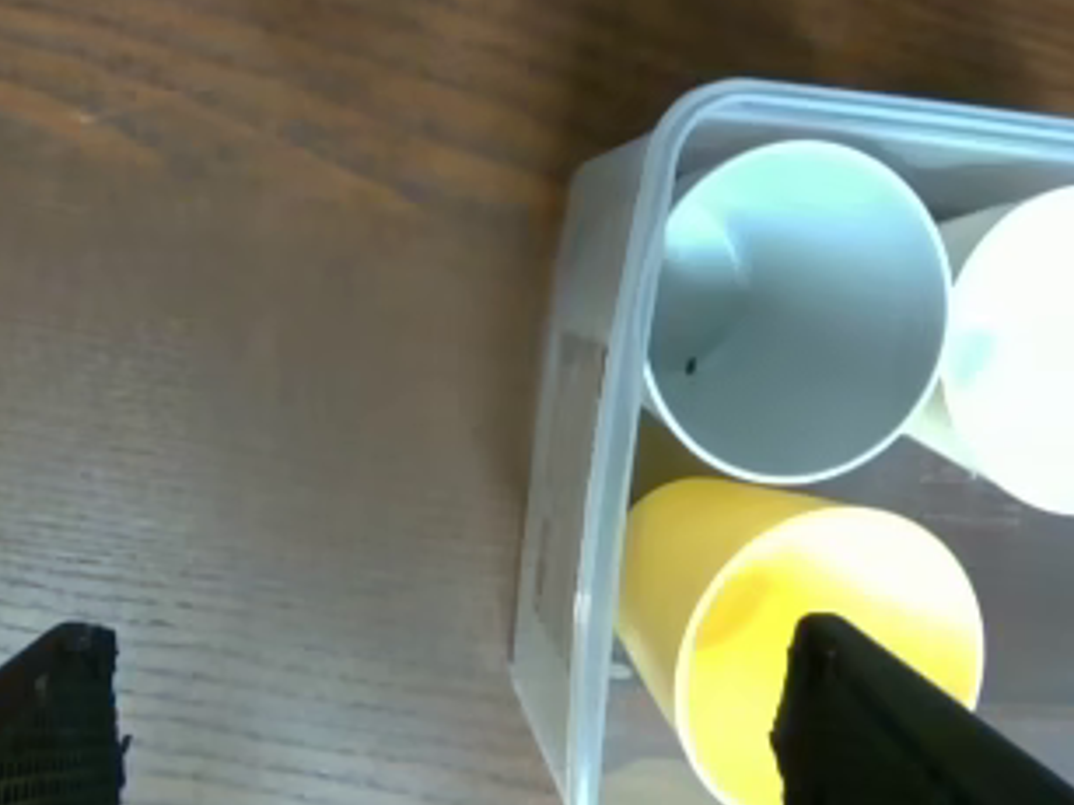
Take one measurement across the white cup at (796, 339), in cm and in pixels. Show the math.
Physical size: about 7.8 cm
Edges: (776, 480), (825, 144)
Apparent size = sqrt((825 - 776)^2 + (480 - 144)^2) = 340 px
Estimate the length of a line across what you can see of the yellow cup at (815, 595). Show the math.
Physical size: about 7.5 cm
Edges: (657, 699), (918, 529)
Apparent size = sqrt((918 - 657)^2 + (699 - 529)^2) = 311 px
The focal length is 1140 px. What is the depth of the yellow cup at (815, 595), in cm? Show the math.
Distance = focal length * physical size / apparent size = 1140 * 7.5 / 311 = 27.5 cm
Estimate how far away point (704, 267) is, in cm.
33.7
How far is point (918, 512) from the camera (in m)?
0.363
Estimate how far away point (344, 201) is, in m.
0.326
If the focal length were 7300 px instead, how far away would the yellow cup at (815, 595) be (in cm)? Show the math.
Distance = focal length * physical size / apparent size = 7300 * 7.5 / 311 = 176.0 cm
